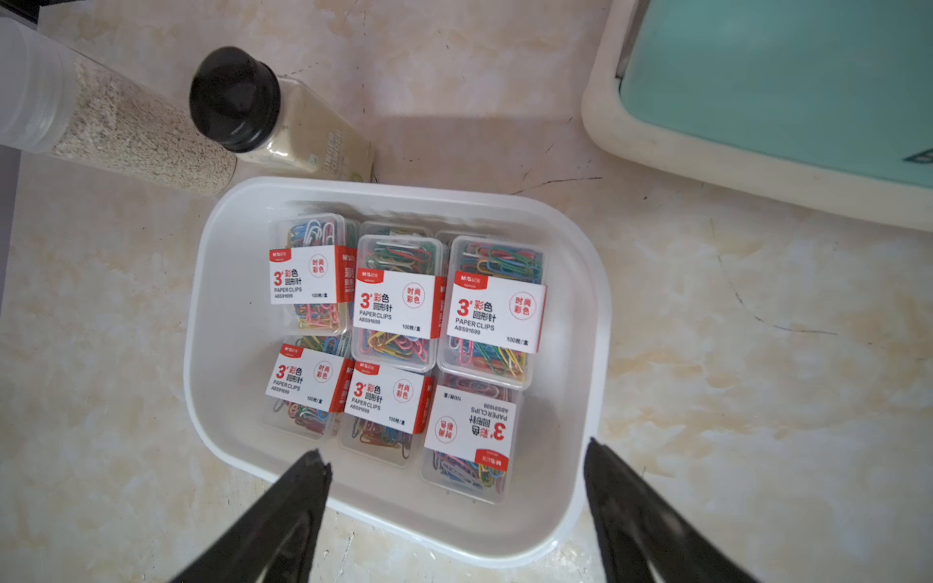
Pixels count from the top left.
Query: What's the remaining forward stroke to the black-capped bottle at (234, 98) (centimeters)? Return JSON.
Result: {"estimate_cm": 11.4}
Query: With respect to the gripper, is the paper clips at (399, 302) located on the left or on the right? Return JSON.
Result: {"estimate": "left"}
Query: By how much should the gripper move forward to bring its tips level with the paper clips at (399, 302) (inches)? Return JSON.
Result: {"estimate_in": 4.0}
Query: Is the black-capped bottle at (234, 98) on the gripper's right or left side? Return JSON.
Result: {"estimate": "left"}
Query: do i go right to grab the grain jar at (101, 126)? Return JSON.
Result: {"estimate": false}
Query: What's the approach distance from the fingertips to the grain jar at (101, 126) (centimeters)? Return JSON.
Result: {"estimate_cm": 15.9}
